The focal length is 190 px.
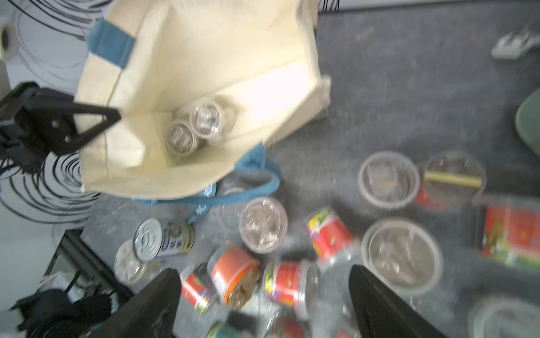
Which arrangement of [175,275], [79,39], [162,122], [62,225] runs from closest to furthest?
[175,275] < [162,122] < [79,39] < [62,225]

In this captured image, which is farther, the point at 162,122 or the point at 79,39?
the point at 79,39

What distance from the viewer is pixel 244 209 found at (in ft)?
1.060

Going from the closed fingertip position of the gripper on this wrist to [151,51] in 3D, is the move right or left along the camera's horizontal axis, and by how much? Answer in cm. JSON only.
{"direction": "left", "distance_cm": 14.5}

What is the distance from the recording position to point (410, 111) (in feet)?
1.029

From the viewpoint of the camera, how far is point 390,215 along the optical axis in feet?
0.944

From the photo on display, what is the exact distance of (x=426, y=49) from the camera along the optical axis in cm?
32.9

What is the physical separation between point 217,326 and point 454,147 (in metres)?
0.446

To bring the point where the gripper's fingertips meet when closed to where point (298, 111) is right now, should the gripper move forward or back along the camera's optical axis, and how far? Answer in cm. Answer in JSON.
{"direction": "forward", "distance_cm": 8.0}

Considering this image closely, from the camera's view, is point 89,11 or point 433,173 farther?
point 89,11

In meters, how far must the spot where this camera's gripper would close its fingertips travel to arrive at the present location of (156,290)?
0.048

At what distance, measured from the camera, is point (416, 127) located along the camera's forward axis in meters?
0.305

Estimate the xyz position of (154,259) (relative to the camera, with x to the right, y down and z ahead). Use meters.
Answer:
(-0.198, 0.152, 0.338)

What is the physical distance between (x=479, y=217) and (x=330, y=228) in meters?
0.194

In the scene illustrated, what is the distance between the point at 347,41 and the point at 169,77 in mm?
353

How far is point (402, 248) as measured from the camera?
9.30 inches

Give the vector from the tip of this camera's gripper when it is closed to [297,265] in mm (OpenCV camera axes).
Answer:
(47, 83, 183)

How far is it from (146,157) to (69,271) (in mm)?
503

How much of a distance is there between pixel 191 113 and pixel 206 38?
0.479 ft

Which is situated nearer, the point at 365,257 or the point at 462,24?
the point at 365,257

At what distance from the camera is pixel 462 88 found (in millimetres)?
295

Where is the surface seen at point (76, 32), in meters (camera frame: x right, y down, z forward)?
(-0.504, -0.338, 0.504)

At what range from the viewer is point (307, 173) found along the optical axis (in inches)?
13.83

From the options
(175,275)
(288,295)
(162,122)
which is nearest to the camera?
(175,275)

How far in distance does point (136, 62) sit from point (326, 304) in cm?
41.4

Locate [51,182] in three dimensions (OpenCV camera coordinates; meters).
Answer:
(-0.603, 0.037, 0.531)

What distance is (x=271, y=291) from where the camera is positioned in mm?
272
